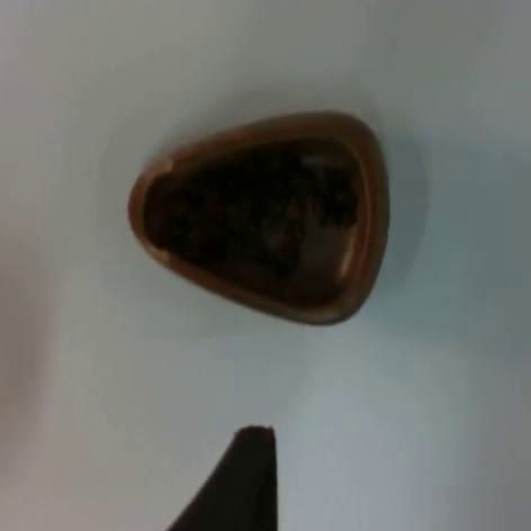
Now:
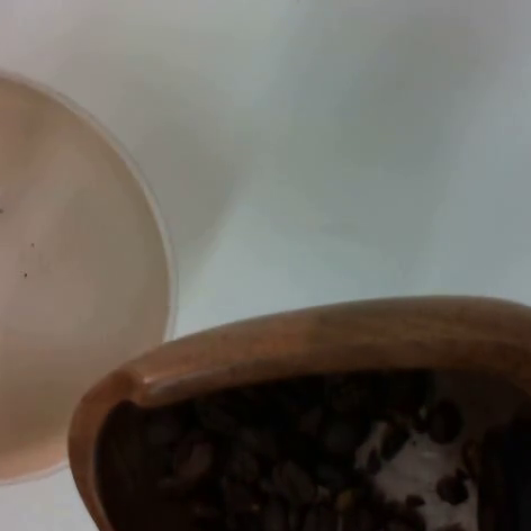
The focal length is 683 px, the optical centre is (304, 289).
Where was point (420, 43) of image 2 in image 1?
[249, 64]
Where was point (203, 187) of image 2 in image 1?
[18, 311]
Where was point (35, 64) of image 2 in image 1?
out of view
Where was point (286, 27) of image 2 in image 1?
[70, 82]
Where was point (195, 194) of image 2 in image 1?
[10, 322]
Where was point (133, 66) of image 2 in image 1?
out of view
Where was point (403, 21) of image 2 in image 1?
[220, 40]
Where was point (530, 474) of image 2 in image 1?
on the gripper
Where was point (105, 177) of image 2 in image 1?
out of view
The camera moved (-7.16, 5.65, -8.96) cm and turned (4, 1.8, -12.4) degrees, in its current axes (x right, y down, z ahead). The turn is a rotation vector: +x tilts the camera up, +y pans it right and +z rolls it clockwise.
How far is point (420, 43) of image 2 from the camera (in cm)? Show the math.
Same point in image 1: (249, 64)
Lens distortion: small
Corrected for the turn = (249, 64) rotated by (-4, -1.8, 12.4) degrees = (273, 106)
Disparity in x = 273 - 420 = -147 px
Pixels from centre = 273 - 304 = -31 px
Depth = (focal length * move right - pixels from centre * move ahead) / disparity = (683 * (-7.16) - (-31) * (-8.96)) / (-147) = (-4890.28 - 277.76) / (-147) = -5168.04 / (-147) = 35.2 cm
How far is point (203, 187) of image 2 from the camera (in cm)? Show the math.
Same point in image 1: (18, 311)
Lens distortion: small
Corrected for the turn = (18, 311) rotated by (-4, -1.8, 12.4) degrees = (-11, 294)
Disparity in x = -11 - 203 = -214 px
Pixels from centre = -11 - 304 = -315 px
Depth = (focal length * move right - pixels from centre * move ahead) / disparity = (683 * (-7.16) - (-315) * (-8.96)) / (-214) = (-4890.28 - 2822.4) / (-214) = -7712.68 / (-214) = 36.0 cm
